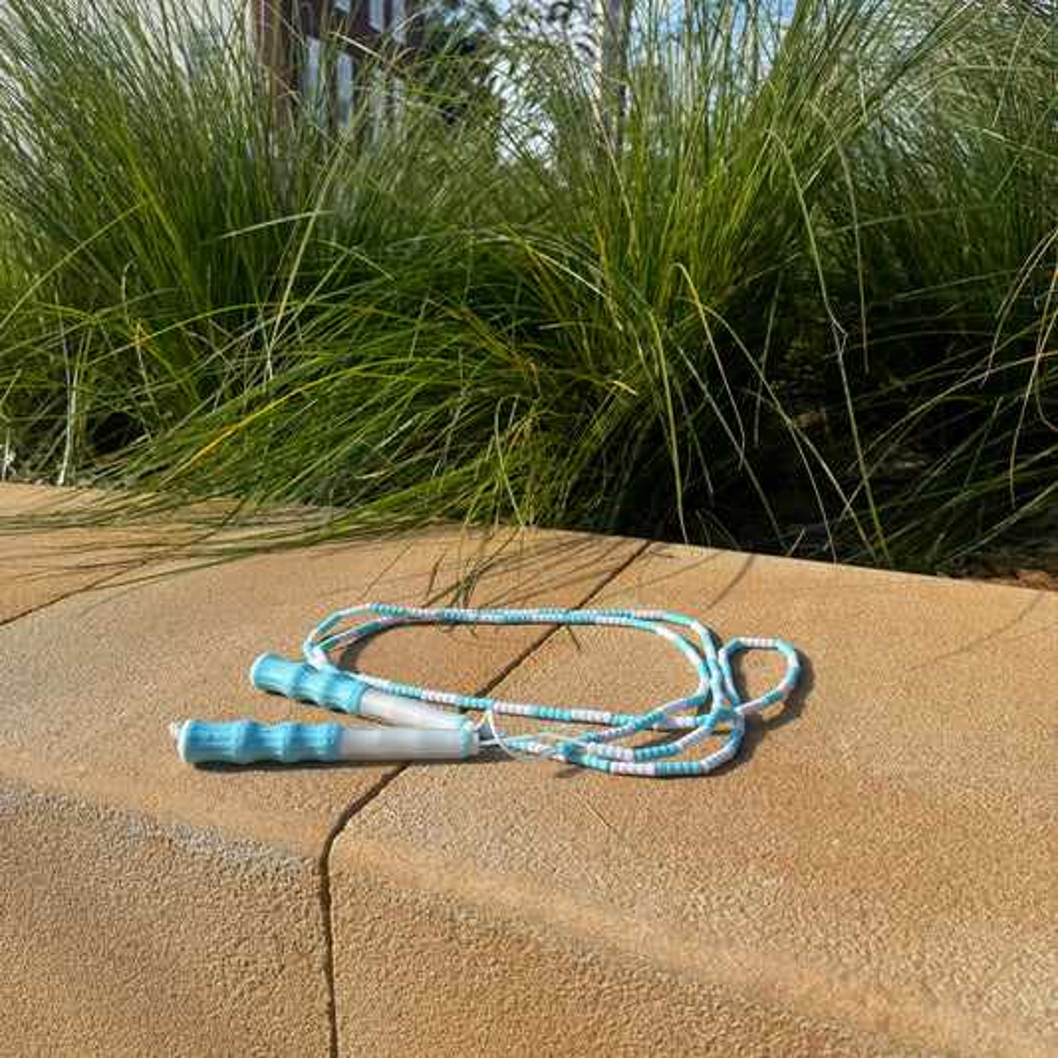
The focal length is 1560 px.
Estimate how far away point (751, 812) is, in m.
0.836
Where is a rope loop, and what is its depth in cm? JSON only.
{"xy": [610, 723], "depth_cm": 92.0}
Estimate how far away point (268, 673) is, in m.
0.969
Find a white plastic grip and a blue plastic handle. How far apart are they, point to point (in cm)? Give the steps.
White plastic grip: pixel (405, 743), depth: about 88.8 cm
Blue plastic handle: pixel (257, 743), depth: about 88.0 cm
Gap across the image: about 8.3 cm
Depth gap = 88.8 - 88.0 = 0.8 cm
Total distance = sqrt(gap across the image^2 + depth gap^2) = sqrt(8.3^2 + 0.8^2) = 8.3 cm
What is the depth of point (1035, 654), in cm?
102.3
